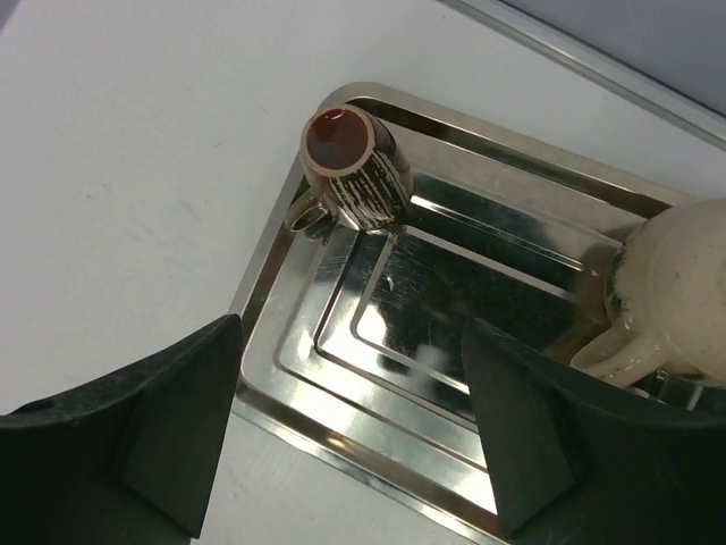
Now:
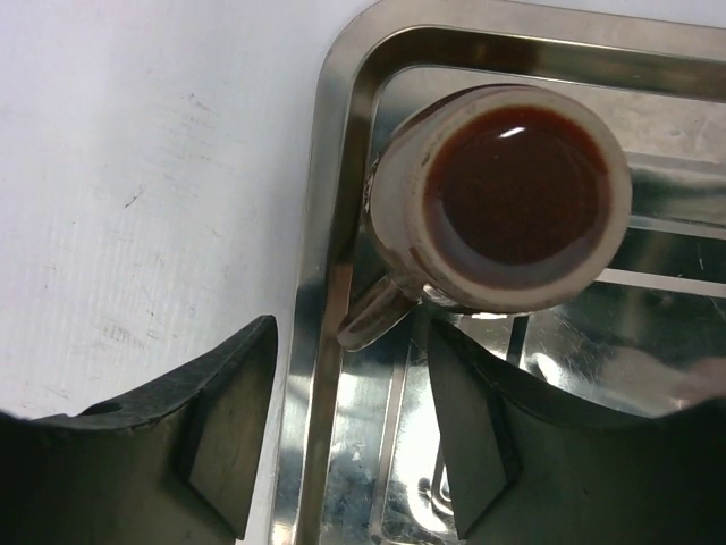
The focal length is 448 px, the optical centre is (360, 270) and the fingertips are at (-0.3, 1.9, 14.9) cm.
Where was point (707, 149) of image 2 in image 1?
[499, 188]
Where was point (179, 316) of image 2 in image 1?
[218, 205]
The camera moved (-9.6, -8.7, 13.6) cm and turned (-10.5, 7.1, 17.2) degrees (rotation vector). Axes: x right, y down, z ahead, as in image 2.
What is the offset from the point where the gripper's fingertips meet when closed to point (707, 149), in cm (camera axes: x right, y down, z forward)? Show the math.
In image 1: (499, 188)
Lens distortion: small
Corrected for the turn = (499, 188) rotated by (10.5, -7.1, -17.2) degrees = (404, 73)
Parallax in x = 404 - 707 = -303 px
Pixels from centre = 404 - 360 = 44 px
Depth = (focal length × move right - pixels from centre × move ahead) / parallax = (448 × (-9.6) - 44 × 13.6) / (-303) = (-4300.8 - 598.4) / (-303) = -4899.2 / (-303) = 16.2 cm
Right of the camera ≈ 12.7 cm
Down from the camera ≈ -4.5 cm
From the fingertips = (right, down, depth) - fingertips = (12.7, -4.5, 16.2) - (-0.3, 1.9, 14.9) = (13.0, -6.4, 1.3) cm
Between the fingers? no
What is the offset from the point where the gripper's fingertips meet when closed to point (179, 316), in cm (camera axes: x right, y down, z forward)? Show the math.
In image 1: (218, 205)
Lens distortion: small
Corrected for the turn = (218, 205) rotated by (10.5, -7.1, -17.2) degrees = (121, 172)
Parallax in y = 172 - 316 = -144 px
Pixels from centre = 172 - 270 = -98 px
Depth = (focal length × move down - pixels from centre × move ahead) / parallax = (448 × (-8.7) - (-98) × 13.6) / (-144) = (-3897.6 - (-1332.8)) / (-144) = -2564.8 / (-144) = 17.8 cm
Right of the camera = (x - centre x) × depth / focal length = (179 - 360) × 17.8 / 448 = -7.2 cm
Down from the camera = (y - centre y) × depth / focal length = (316 - 270) × 17.8 / 448 = 1.8 cm
From the fingertips = (right, down, depth) - fingertips = (-7.2, 1.8, 17.8) - (-0.3, 1.9, 14.9) = (-6.9, -0.1, 2.9) cm
Between the fingers? no
